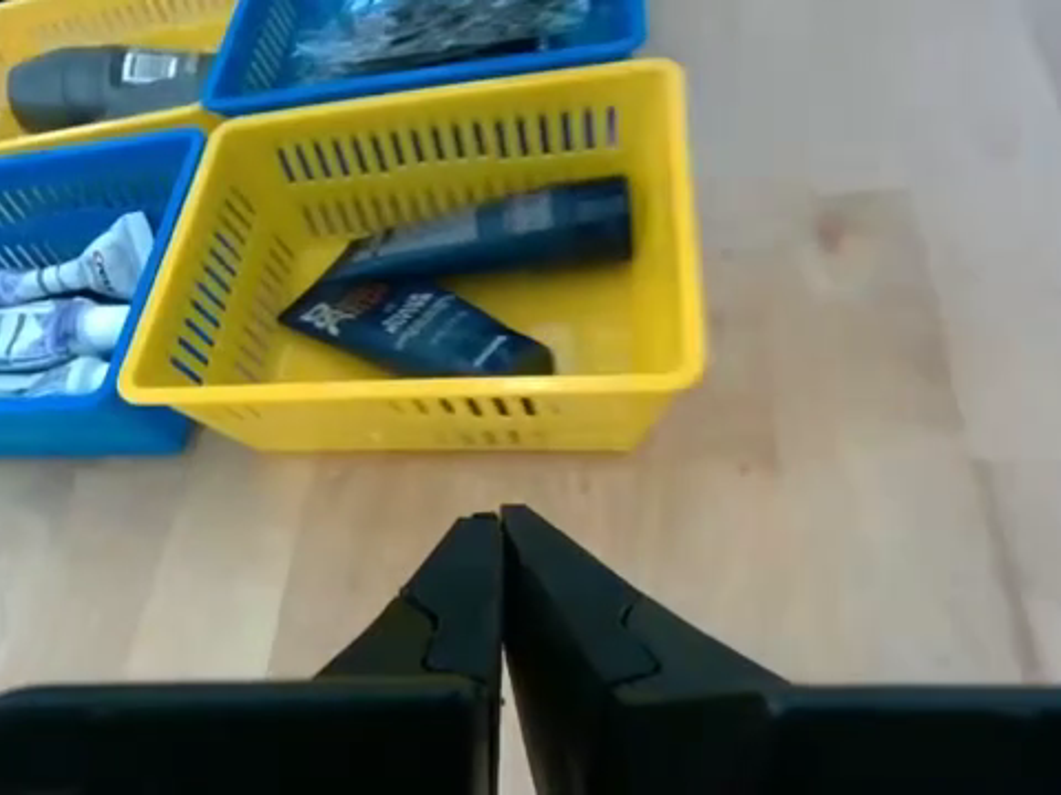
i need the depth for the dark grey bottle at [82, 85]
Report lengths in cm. The dark grey bottle at [82, 85] sits about 31.4 centimetres away.
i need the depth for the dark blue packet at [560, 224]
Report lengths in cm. The dark blue packet at [560, 224] sits about 22.7 centimetres away.
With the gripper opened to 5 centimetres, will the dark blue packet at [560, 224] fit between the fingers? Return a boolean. True
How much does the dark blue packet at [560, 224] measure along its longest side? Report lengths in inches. Probably 3.8 inches.
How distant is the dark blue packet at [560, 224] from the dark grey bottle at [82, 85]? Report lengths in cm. Best guess: 22.8 centimetres.
